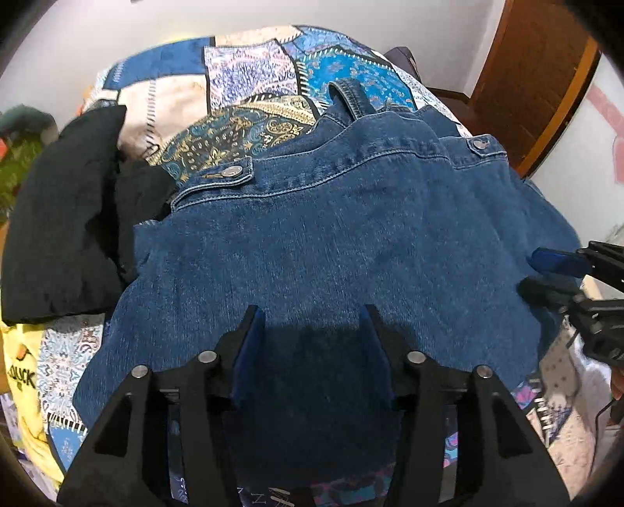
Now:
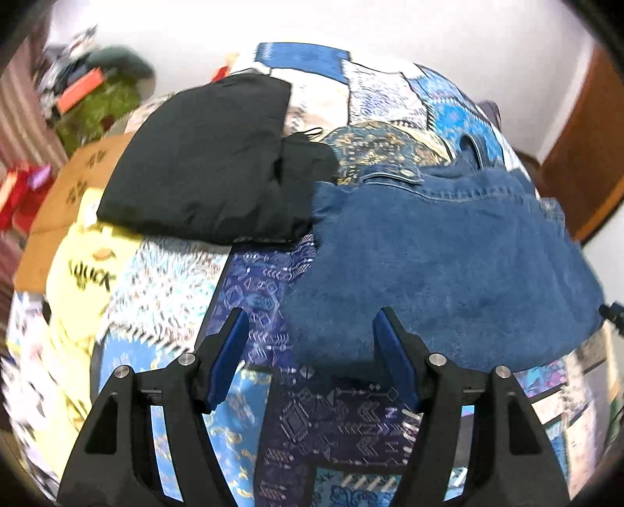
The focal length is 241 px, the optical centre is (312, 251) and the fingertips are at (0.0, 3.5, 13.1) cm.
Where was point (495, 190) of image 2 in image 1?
[378, 146]
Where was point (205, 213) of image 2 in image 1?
[57, 297]
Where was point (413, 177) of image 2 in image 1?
[238, 175]
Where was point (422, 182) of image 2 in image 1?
[253, 177]
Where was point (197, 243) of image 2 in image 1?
[80, 318]
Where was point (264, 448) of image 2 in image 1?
out of view
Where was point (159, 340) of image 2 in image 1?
[76, 424]
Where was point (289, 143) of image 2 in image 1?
[120, 181]
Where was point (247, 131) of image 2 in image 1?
[73, 189]
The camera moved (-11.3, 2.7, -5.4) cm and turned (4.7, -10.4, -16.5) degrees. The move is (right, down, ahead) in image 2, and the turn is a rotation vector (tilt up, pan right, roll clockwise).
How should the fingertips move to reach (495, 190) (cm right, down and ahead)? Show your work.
Same point in image 1: (378, 146)
Lens distortion: too large to triangulate
Estimated depth ≈ 20.8 cm
Right of the camera ≈ 20.8 cm
Down from the camera ≈ -7.0 cm
Offset = (right, down, depth) − fingertips = (20.8, -7.0, 20.8) − (0.0, 3.5, 13.1) = (20.8, -10.5, 7.7) cm
Would the fingertips close on that exact spot? no
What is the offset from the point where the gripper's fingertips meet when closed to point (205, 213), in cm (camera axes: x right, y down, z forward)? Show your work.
Same point in image 1: (57, 297)
Lens distortion: too large to triangulate
Estimated depth ≈ 21.3 cm
Right of the camera ≈ -10.3 cm
Down from the camera ≈ -3.7 cm
Offset = (right, down, depth) − fingertips = (-10.3, -3.7, 21.3) − (0.0, 3.5, 13.1) = (-10.3, -7.2, 8.2) cm
Would the fingertips close on that exact spot? no
